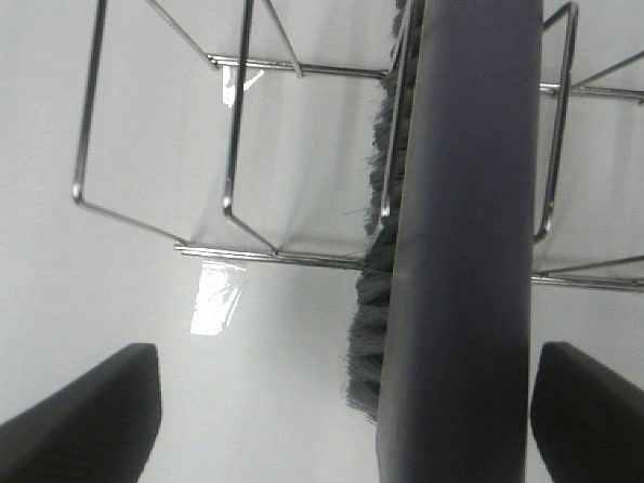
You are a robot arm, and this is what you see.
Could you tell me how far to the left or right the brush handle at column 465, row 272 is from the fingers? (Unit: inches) Right 1.0 in
